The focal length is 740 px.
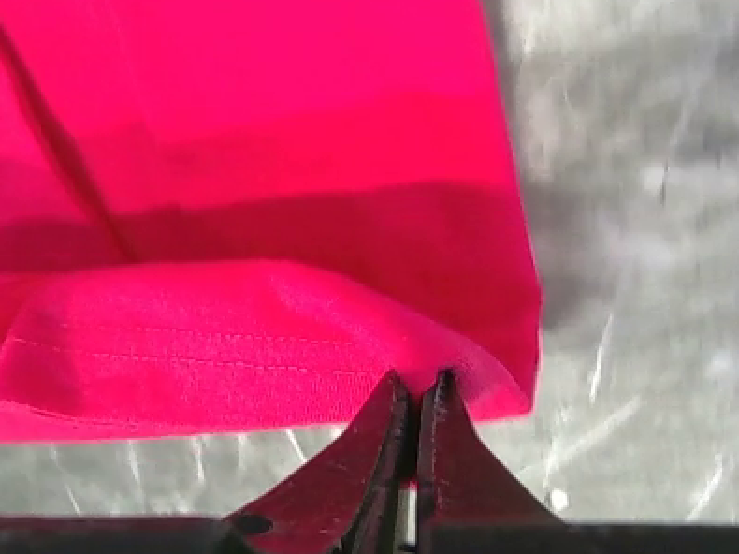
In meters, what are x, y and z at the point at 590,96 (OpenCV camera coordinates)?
(0.054, -0.045, 0.178)

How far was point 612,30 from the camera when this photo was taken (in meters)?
0.169

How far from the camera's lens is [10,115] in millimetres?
220

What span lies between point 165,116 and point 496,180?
9.1 centimetres

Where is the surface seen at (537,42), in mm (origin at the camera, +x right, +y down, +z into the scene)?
(41, -56, 175)

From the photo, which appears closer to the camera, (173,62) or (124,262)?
(173,62)

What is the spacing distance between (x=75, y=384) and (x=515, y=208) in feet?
0.411

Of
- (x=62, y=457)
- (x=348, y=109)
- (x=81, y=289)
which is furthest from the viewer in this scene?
(x=62, y=457)

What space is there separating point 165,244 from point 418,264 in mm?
78

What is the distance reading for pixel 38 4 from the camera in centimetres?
20.1

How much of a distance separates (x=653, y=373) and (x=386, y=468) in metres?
0.148

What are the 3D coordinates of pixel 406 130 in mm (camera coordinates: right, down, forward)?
(10, -37, 188)

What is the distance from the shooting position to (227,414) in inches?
7.24

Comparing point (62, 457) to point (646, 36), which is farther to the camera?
point (62, 457)

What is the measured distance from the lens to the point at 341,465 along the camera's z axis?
0.096 meters

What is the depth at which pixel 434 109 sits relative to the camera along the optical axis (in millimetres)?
184

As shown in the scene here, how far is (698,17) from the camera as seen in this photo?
6.37 inches

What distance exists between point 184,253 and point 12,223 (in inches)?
2.33

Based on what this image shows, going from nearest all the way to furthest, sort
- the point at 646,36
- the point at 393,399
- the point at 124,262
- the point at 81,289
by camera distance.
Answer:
the point at 393,399 → the point at 646,36 → the point at 81,289 → the point at 124,262

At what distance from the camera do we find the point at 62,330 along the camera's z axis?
8.12 inches

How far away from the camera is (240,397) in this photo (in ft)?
0.595

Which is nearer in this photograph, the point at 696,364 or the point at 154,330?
the point at 154,330

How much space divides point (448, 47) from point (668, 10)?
51mm
